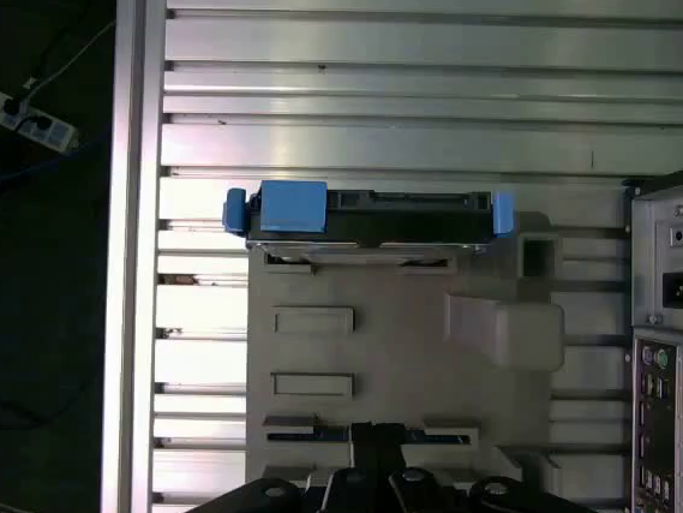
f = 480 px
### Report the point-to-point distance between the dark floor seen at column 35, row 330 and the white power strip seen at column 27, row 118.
20.4 inches

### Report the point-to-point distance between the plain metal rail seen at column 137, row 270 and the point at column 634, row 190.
14.4 inches

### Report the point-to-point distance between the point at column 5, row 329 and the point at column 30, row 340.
2.6 inches

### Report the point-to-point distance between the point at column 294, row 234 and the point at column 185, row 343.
7.7 inches

